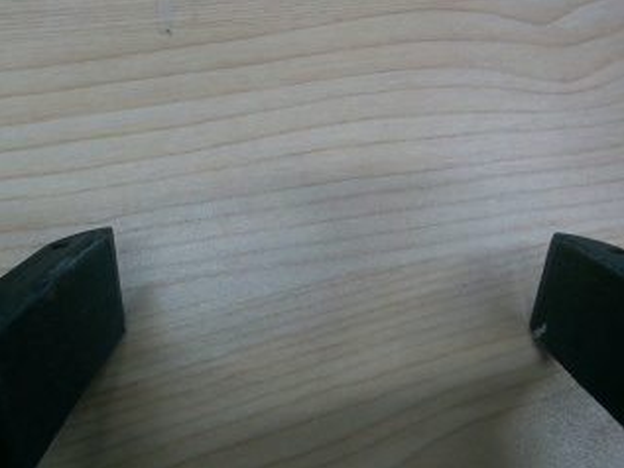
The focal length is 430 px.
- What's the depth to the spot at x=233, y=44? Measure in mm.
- Around 148 mm.
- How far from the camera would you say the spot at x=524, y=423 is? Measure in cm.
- Around 10.8 cm.
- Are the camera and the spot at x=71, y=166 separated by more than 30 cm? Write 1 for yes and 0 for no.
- 0
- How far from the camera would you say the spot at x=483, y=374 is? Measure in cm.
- Around 11.1 cm.
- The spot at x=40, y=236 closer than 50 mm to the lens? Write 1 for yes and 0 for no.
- 0
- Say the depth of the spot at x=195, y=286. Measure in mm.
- Around 114 mm.
